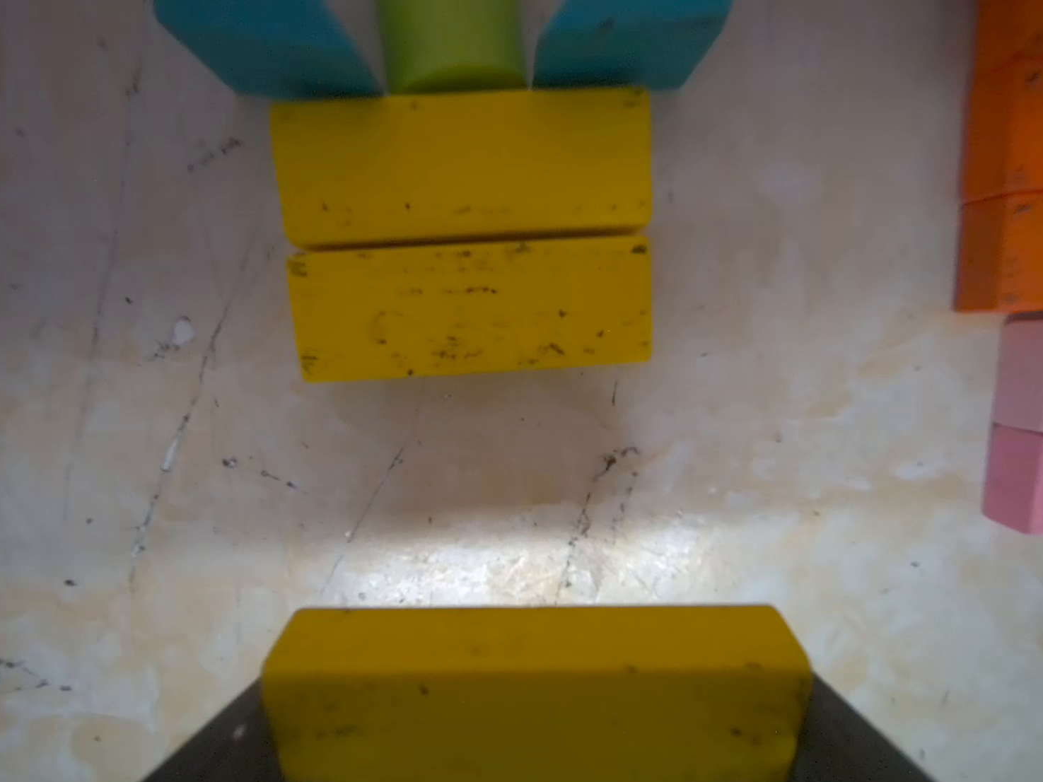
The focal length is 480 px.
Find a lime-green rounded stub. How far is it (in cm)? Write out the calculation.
Position in the image: (449, 42)
Edges: (383, 47), (521, 41)
Size in the image = sqrt((521 - 383)**2 + (47 - 41)**2) = 138 px
Actual size ~ 3.3 cm
Depth = focal length * actual size / size in the image = 480 * 3.3 / 138 = 11.5 cm
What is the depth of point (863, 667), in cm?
15.9
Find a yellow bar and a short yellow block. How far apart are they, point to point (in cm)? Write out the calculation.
Yellow bar: at (486, 163), depth ~ 11.3 cm
Short yellow block: at (421, 310), depth ~ 11.8 cm
Offset in the image plane ~ 3.6 cm
Depth offset = 11.8 - 11.3 = 0.5 cm
Total distance = sqrt(offset in the image plane**2 + depth offset**2) = sqrt(3.6**2 + 0.5**2) = 3.6 cm
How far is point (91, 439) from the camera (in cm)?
13.3
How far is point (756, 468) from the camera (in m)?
0.14
